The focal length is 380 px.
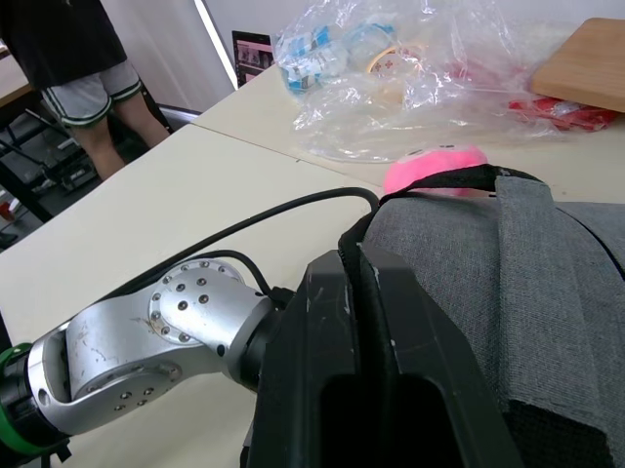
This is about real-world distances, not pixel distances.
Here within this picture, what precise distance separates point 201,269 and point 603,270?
0.194 meters

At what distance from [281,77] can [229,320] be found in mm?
604

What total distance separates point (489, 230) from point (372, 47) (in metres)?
0.551

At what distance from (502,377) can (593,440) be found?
0.057 feet

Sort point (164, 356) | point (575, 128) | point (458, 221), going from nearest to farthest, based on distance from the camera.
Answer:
point (458, 221) → point (164, 356) → point (575, 128)

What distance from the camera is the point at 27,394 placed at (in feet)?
0.659

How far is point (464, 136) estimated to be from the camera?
1.369 feet

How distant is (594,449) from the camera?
0.070 meters

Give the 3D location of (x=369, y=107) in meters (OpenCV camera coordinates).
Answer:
(0.067, -0.151, 0.471)

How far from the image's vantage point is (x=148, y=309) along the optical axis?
0.710ft

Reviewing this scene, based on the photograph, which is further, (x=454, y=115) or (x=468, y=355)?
(x=454, y=115)

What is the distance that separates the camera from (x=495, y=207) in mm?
133

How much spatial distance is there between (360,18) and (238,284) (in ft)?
1.773

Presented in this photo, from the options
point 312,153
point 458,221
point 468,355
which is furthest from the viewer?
point 312,153

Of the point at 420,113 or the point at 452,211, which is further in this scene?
the point at 420,113

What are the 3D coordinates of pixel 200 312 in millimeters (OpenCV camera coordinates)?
(-62, 44, 212)

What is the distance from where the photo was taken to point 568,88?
1.223 ft

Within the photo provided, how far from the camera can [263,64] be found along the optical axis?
1042 millimetres

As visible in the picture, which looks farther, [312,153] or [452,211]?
[312,153]

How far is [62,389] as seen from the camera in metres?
0.202

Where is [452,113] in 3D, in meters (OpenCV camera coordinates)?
(0.149, -0.128, 0.415)

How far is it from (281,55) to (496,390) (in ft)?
2.505

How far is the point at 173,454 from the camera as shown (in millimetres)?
274
